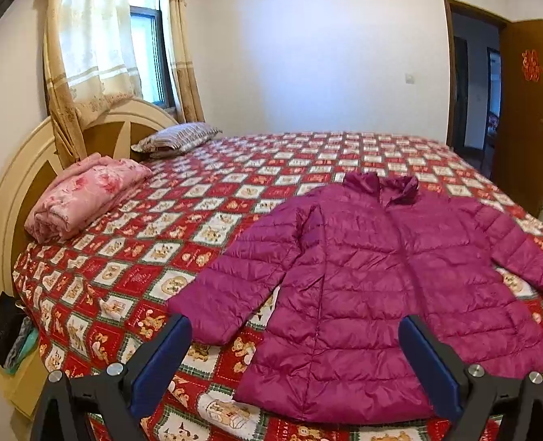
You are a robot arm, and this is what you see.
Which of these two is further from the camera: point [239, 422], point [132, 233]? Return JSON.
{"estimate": "point [132, 233]"}
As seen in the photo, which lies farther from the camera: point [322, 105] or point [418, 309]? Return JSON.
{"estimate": "point [322, 105]"}
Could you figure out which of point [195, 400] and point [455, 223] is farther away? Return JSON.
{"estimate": "point [455, 223]"}
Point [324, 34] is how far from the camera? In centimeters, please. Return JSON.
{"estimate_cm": 186.7}
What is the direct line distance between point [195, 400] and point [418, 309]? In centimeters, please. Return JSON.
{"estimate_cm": 31.8}
